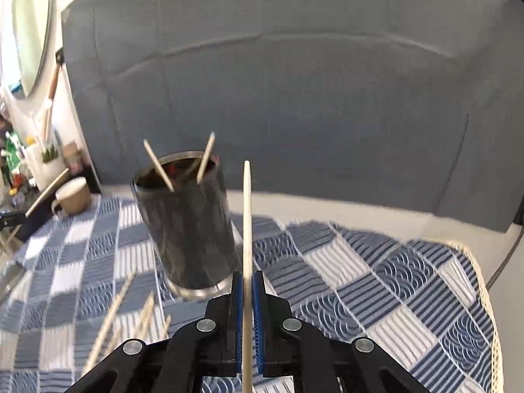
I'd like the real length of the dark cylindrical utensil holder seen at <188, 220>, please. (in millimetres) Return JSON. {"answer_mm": 193}
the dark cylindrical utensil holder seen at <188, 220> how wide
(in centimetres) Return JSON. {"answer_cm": 9.5}
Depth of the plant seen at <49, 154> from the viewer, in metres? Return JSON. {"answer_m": 0.537}
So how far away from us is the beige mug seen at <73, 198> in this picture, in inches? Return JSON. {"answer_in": 19.6}
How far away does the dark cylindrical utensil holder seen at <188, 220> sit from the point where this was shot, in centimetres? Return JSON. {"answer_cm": 23.9}
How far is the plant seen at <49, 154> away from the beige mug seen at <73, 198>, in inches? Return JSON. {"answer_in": 8.9}
